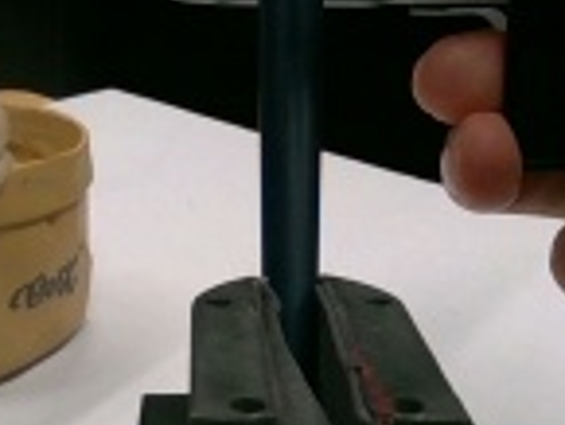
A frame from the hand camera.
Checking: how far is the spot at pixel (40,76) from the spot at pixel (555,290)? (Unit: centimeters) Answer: 125.3 centimeters
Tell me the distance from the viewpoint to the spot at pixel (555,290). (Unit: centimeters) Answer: 40.4 centimeters
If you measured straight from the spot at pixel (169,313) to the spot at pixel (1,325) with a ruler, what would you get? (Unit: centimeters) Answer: 8.4 centimeters
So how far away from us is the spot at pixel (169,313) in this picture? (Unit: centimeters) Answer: 34.2 centimeters
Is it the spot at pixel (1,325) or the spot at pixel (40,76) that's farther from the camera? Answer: The spot at pixel (40,76)
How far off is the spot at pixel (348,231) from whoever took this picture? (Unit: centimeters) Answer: 43.8 centimeters
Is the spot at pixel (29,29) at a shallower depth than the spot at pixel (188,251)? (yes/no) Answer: No
